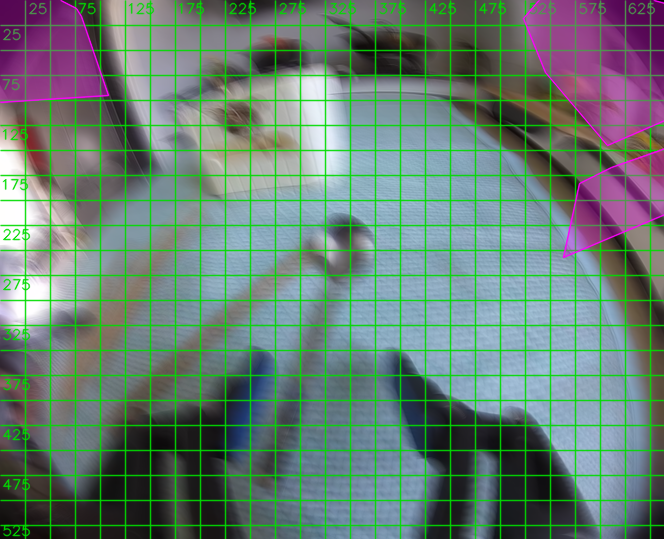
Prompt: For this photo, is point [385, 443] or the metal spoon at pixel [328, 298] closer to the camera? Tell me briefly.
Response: Closer: point [385, 443]

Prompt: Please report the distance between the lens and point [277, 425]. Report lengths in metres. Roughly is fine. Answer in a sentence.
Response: The depth is 0.12 m.

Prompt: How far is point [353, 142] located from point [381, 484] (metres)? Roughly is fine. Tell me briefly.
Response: Estimated: 0.41 m.

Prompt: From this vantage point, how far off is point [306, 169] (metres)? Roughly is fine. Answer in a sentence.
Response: Point [306, 169] sits about 0.24 m away.

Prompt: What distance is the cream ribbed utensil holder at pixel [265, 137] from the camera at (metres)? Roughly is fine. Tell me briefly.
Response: About 0.22 m.

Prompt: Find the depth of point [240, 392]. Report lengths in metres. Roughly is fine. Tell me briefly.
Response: 0.08 m, roughly.

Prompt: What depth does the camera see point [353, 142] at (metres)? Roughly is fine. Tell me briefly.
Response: Roughly 0.35 m from the viewpoint.

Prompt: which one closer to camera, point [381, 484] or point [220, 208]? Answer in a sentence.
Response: Point [381, 484] is nearer.

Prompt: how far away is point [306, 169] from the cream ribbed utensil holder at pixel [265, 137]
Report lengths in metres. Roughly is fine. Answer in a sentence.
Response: That's roughly 0.06 m.

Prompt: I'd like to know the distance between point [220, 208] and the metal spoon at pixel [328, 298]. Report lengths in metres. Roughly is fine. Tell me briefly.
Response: Around 0.20 m, point to point.

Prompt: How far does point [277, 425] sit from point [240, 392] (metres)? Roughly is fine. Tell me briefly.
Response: Roughly 0.05 m.

